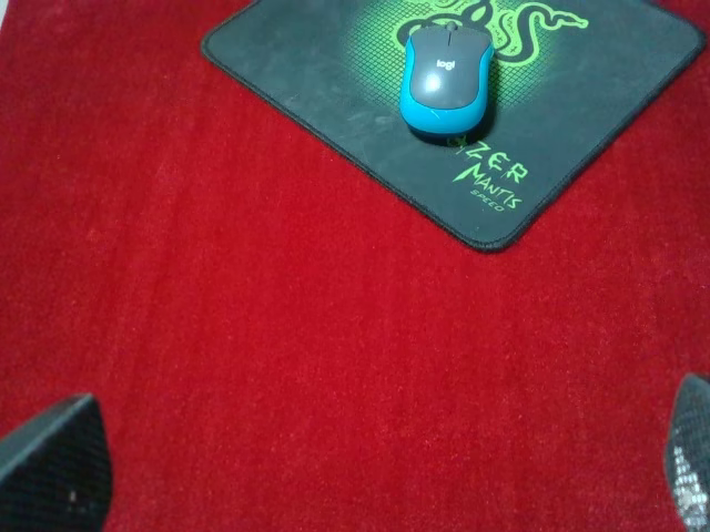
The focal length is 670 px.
point-to-point distance the mouse located at (446, 78)–the spot at (439, 371) (millimeters) ... 182
spatial distance the spot at (226, 180) to the spot at (225, 337) (millimeters) ... 110
farther from viewpoint the spot at (129, 45) vs the spot at (225, 337) ... spot at (129, 45)
the mouse located at (446, 78) depth (millimeters) ... 417
the spot at (226, 180) camera range (millimeters) ... 431
